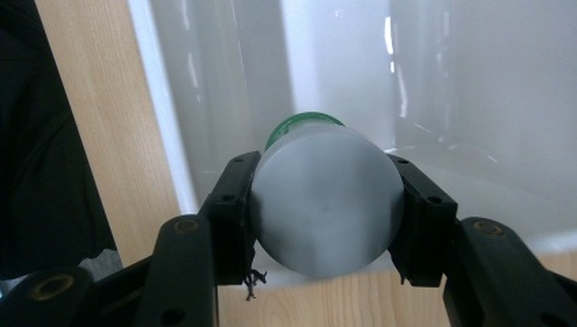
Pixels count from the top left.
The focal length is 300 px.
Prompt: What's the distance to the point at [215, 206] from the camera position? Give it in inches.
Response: Approx. 2.9 in.

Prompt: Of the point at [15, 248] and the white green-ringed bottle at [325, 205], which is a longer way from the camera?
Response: The point at [15, 248].

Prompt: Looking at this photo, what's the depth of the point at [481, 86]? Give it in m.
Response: Approx. 0.226 m.

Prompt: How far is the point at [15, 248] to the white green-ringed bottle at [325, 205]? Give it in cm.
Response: Approx. 35.5 cm.

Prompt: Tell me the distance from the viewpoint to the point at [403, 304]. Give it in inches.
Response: Approx. 11.0 in.

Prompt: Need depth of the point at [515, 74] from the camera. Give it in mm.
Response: Approx. 224 mm.

